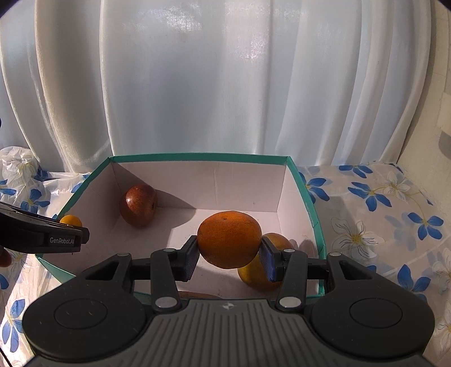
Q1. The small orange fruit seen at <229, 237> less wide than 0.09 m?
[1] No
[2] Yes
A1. 2

